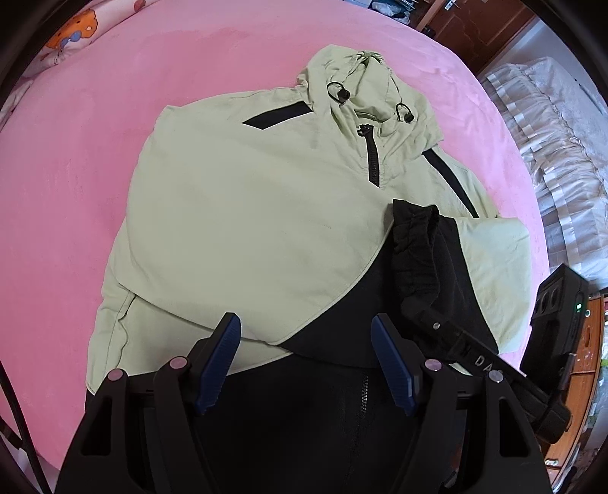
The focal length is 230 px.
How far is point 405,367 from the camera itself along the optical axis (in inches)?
2.85

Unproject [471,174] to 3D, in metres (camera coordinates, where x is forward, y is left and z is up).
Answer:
(0.305, -0.289, 0.143)

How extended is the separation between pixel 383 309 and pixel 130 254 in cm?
24.6

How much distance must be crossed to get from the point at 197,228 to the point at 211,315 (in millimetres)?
78

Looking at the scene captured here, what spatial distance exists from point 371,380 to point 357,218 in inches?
6.44

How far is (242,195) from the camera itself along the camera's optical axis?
0.211 m

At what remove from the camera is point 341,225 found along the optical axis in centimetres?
22.9

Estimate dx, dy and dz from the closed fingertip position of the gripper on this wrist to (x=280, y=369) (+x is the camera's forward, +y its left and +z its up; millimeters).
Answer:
(53, 18, -60)

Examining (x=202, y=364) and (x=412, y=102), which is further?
(x=412, y=102)

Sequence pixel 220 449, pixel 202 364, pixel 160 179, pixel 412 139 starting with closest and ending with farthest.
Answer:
pixel 202 364 → pixel 220 449 → pixel 160 179 → pixel 412 139

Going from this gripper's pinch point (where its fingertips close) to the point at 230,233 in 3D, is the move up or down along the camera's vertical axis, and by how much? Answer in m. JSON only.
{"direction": "up", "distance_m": 0.057}

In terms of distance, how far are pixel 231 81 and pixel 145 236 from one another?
259 mm

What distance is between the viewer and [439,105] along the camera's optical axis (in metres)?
0.383

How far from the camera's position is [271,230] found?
0.689ft

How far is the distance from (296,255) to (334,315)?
0.064 m

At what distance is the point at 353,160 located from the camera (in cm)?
25.6

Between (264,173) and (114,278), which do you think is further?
(264,173)

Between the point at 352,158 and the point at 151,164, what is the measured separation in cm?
22.6

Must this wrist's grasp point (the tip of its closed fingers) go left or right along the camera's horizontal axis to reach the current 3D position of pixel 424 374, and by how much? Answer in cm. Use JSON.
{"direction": "right", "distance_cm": 4.4}

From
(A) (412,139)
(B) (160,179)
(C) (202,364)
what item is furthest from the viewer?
(A) (412,139)

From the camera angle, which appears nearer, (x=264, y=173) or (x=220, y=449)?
(x=220, y=449)

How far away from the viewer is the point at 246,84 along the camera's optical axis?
0.875ft

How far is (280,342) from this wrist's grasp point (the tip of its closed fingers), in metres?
0.071

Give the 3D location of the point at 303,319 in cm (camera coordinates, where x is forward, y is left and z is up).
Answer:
(19.8, -0.2, -5.2)

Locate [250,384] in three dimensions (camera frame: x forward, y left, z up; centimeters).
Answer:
(17.4, 4.3, -10.6)

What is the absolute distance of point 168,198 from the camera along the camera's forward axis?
0.192 m

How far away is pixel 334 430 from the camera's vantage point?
0.177 metres
